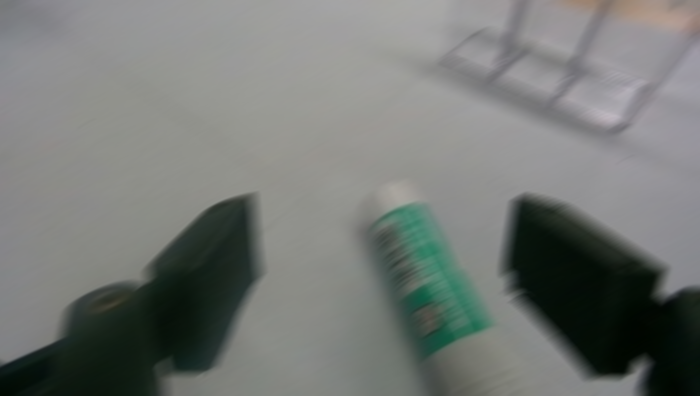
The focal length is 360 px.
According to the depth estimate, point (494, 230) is 17.3 cm from the camera.
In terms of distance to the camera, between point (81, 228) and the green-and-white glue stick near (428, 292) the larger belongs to point (81, 228).
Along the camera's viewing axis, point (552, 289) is 8.1 cm out.
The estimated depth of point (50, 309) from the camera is 15.6 cm.
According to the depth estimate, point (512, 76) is 24.2 cm from the camera.
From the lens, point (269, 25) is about 30.6 cm away.
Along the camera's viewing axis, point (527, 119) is 22.2 cm out.
